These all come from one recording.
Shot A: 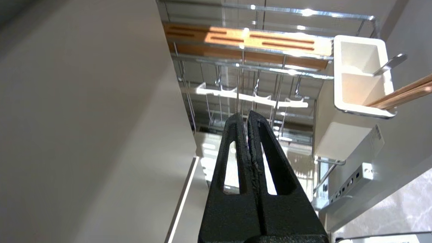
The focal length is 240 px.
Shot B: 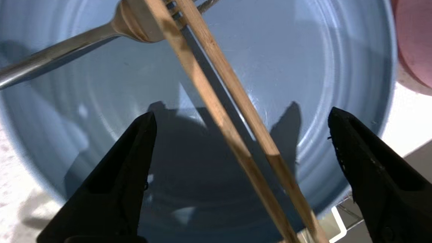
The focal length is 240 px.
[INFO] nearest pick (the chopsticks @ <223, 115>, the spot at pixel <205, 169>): chopsticks @ <223, 115>
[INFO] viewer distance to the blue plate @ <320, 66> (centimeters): 15
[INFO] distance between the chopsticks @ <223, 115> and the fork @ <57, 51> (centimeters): 9
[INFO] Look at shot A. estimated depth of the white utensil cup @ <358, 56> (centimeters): 40
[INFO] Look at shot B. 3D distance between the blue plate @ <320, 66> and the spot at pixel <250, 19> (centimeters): 5
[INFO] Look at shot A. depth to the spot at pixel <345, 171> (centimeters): 59
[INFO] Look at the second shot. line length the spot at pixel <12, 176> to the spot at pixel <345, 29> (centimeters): 21
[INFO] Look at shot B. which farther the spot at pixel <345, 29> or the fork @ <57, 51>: spot at pixel <345, 29>
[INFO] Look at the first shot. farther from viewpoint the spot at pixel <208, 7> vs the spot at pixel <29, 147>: spot at pixel <208, 7>
